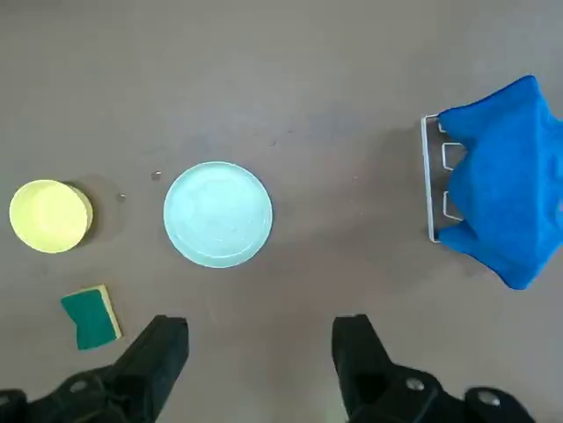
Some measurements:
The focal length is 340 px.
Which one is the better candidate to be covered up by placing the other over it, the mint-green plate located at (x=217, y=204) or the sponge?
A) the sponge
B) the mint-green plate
A
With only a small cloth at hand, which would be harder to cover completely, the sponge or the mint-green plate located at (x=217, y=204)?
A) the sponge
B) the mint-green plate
B
